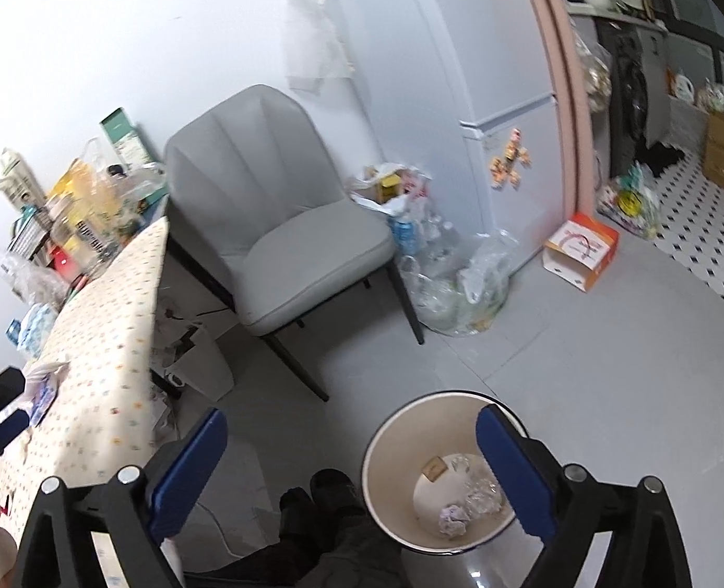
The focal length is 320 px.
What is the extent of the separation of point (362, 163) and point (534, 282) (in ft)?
2.610

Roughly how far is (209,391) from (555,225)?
1.535 meters

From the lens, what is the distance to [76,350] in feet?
1.071

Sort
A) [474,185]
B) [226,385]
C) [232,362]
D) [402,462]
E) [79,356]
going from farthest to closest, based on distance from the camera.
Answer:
[232,362] → [226,385] → [474,185] → [402,462] → [79,356]

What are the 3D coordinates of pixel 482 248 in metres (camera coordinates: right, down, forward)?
(0.340, -0.133, 0.861)

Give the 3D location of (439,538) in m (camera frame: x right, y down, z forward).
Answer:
(0.151, 0.450, 0.457)

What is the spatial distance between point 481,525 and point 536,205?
3.123 ft

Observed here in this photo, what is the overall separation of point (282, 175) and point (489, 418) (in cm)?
99.3

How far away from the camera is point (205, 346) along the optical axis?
113.0cm

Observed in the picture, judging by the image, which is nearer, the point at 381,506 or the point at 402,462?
the point at 381,506

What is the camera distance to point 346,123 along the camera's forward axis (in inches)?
43.16

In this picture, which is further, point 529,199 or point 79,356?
point 529,199

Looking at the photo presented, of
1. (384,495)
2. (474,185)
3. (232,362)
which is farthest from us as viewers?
(232,362)

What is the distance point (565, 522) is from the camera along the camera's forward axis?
46 mm

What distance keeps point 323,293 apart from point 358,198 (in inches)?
16.66

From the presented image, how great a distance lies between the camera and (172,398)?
1283 mm

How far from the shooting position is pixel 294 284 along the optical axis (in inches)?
29.77

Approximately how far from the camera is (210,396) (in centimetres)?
117.9

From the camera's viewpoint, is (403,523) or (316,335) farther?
(316,335)

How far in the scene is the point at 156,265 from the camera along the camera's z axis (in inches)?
16.84

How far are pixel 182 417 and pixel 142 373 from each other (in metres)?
1.202

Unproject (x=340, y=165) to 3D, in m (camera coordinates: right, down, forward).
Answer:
(-0.080, -0.501, 1.180)

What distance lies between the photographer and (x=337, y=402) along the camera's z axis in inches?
39.44
